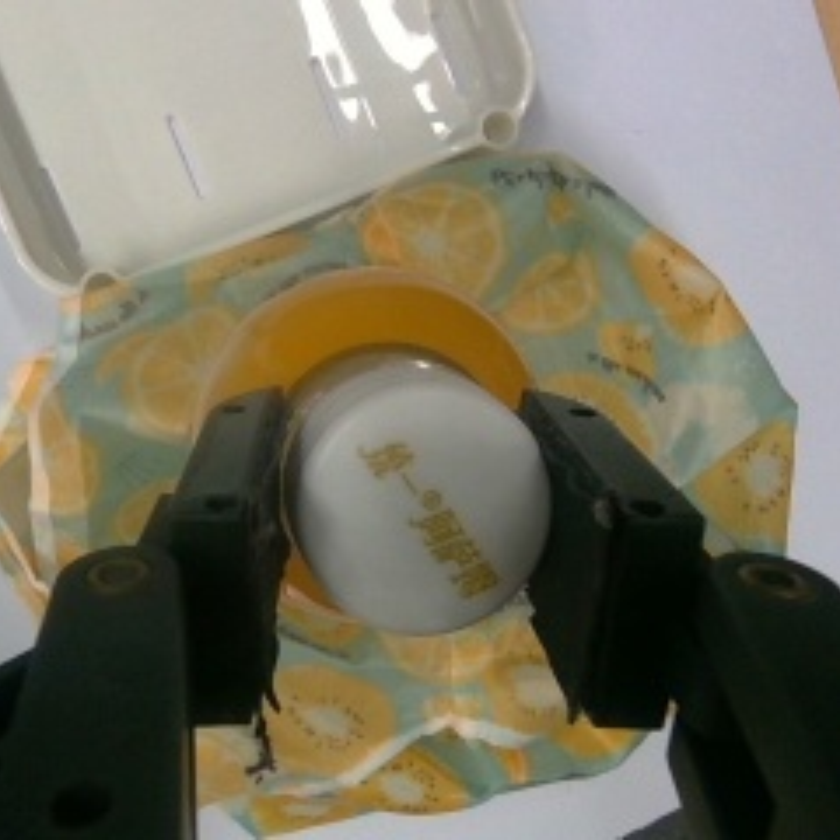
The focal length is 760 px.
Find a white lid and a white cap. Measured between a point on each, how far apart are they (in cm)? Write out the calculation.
White lid: at (180, 124), depth ≈ 30.4 cm
White cap: at (421, 505), depth ≈ 8.8 cm
Offset across the image ≈ 14.6 cm
Depth offset = 30.4 - 8.8 = 21.6 cm
Distance = √(offset across the image² + depth offset²) = √(14.6² + 21.6²) = 26.1 cm
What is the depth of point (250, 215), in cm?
31.2
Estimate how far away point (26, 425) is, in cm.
27.6
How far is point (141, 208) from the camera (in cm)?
30.6
